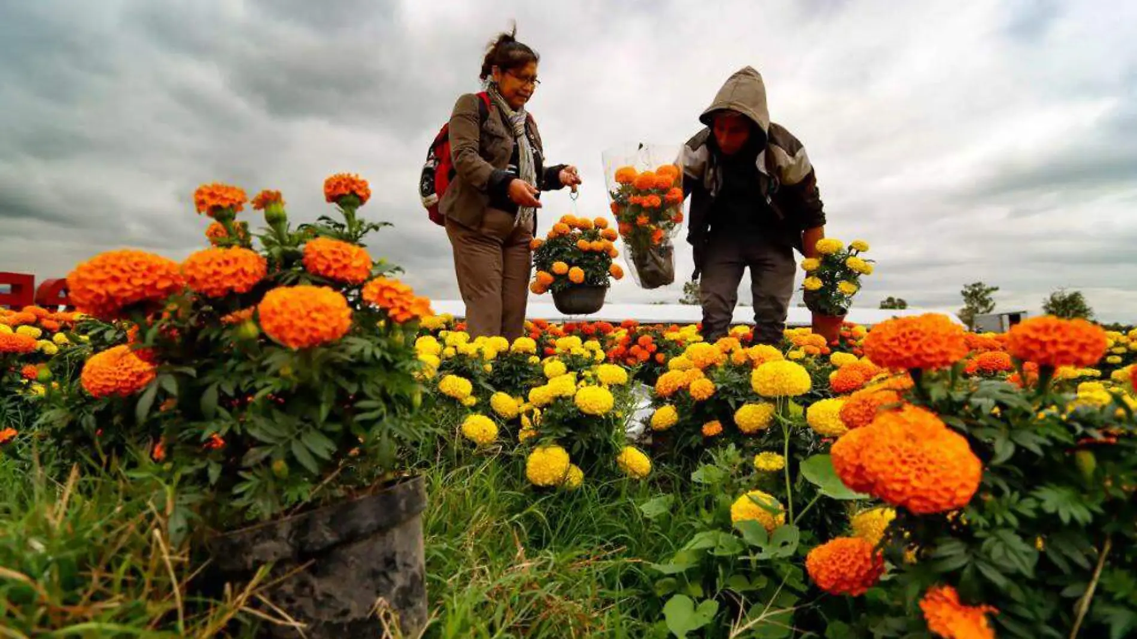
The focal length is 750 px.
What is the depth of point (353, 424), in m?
1.125
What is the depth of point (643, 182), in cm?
261.3
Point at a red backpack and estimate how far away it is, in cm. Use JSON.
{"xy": [441, 167], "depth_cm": 256.0}
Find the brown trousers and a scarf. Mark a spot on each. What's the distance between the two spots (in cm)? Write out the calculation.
Brown trousers: pixel (492, 273), depth ≈ 251.7 cm
Scarf: pixel (522, 150), depth ≈ 254.6 cm
Gap in the image plane ≈ 42.9 cm
Depth gap = 254.6 − 251.7 = 2.9 cm
Straight-line distance = √(gap in the image plane² + depth gap²) = √(42.9² + 2.9²) = 43.0 cm
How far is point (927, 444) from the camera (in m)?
0.952
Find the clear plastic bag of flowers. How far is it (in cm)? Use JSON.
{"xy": [646, 207], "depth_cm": 265.7}
